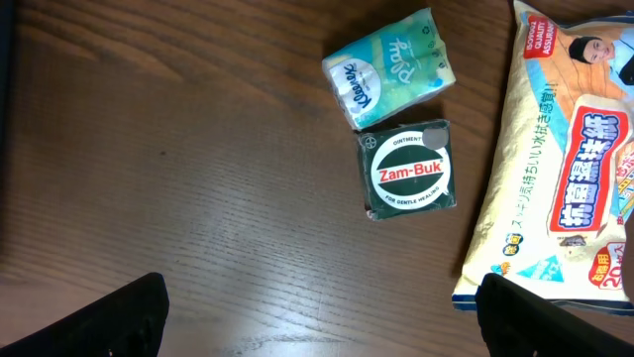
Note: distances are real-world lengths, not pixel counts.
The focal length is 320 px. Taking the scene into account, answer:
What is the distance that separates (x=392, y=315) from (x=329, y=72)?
20.4cm

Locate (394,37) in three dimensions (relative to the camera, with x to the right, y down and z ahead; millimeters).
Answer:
(47, -89, 201)

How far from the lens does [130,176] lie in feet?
0.797

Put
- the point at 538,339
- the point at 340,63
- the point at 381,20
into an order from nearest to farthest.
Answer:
the point at 538,339 < the point at 340,63 < the point at 381,20

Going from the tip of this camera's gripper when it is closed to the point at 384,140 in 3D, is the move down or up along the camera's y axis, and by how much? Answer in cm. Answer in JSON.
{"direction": "up", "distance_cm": 6.0}

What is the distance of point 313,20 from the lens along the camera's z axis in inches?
8.89

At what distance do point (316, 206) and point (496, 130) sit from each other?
15.1cm

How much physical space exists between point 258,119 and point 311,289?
0.143 m

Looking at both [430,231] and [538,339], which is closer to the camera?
[538,339]

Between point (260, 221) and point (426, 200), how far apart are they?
12.6cm

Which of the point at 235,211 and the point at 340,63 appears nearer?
the point at 340,63

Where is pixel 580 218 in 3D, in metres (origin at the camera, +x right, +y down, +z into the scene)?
(0.178, 0.027, 0.217)

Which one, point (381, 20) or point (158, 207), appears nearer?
point (381, 20)

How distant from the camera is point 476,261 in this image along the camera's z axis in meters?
0.238

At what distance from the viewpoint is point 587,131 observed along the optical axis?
0.204 m

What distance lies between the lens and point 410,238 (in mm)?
260

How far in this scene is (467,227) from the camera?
26.0cm

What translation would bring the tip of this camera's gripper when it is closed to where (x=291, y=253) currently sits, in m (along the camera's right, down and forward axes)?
(-0.022, 0.026, 0.164)

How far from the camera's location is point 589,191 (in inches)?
8.46

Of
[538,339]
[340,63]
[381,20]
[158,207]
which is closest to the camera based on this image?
[538,339]

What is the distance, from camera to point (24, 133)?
0.234 meters

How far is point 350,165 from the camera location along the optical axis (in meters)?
0.247

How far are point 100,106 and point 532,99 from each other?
297 mm

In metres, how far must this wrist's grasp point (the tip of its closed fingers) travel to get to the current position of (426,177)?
0.154

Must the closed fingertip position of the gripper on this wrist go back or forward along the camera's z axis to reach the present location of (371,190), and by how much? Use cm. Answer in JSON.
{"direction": "forward", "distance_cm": 13.1}

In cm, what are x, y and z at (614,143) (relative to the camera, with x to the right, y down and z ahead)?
(19.4, -2.4, 21.0)

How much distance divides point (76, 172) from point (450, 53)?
0.292 m
